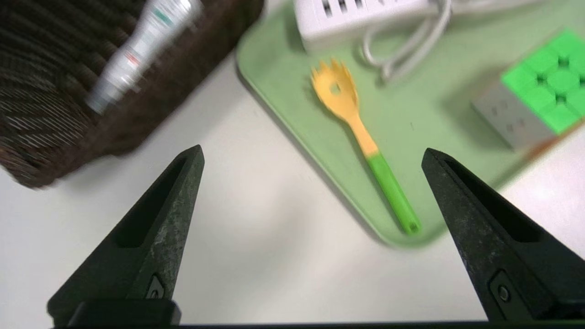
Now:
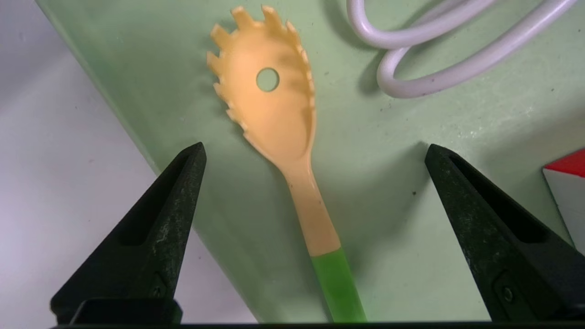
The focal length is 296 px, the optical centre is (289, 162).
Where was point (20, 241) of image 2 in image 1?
[224, 194]
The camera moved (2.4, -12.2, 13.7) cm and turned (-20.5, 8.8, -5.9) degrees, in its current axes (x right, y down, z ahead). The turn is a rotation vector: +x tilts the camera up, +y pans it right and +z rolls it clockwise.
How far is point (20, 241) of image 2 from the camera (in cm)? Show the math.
In image 1: (224, 194)
Lens distortion: small
With the camera's turn undone = (224, 194) rotated by (20.5, -8.8, 5.9) degrees = (174, 75)
Disparity in y = 75 - 241 = -166 px
Pixels from centre = 75 - 162 = -87 px
Depth = (focal length * move down - pixels from centre * move ahead) / disparity = (296 * (-12.2) - (-87) * 13.7) / (-166) = (-3611.2 - (-1191.9)) / (-166) = -2419.3 / (-166) = 14.6 cm
